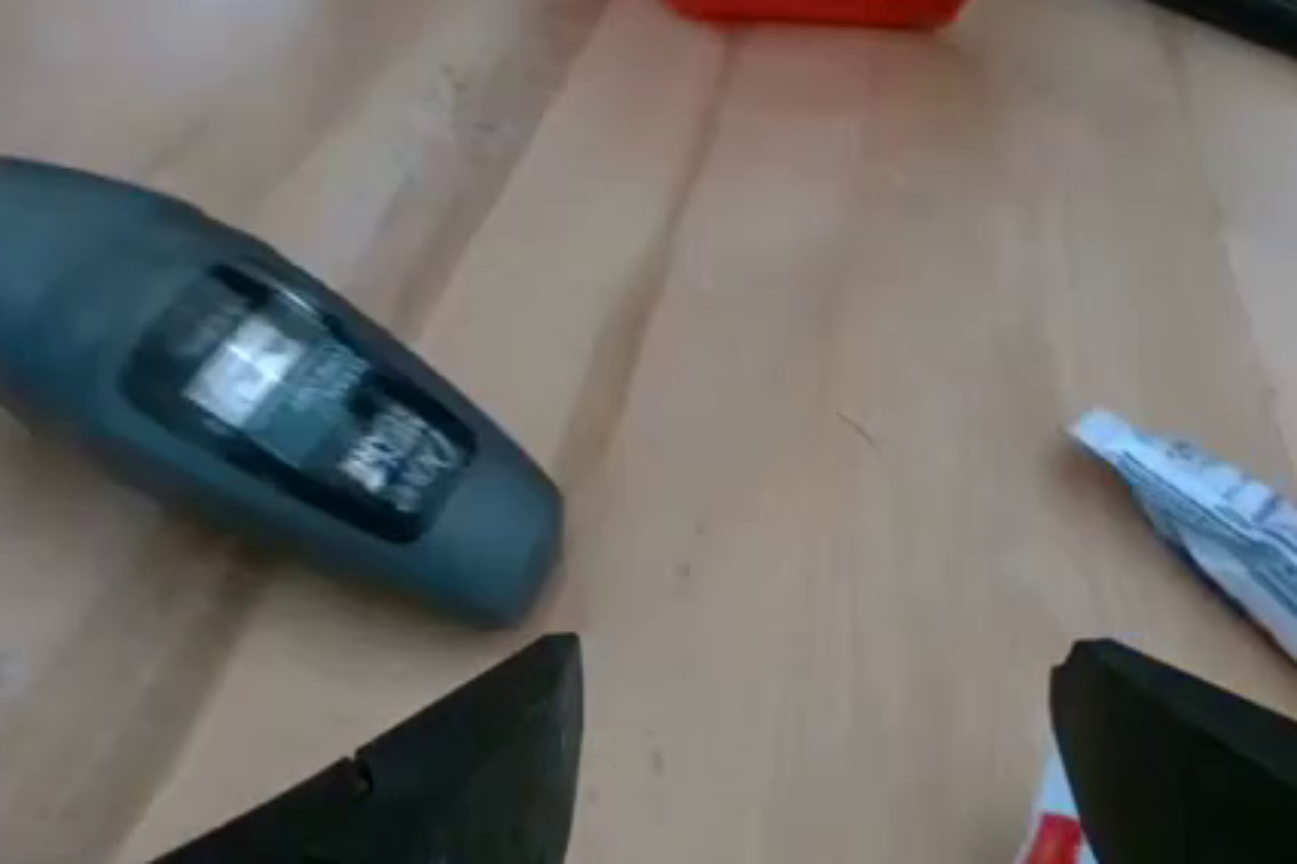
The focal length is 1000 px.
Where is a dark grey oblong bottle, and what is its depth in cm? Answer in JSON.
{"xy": [135, 325], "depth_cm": 14.8}
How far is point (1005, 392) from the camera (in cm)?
26.4
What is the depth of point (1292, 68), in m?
0.50
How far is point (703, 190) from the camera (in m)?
0.28
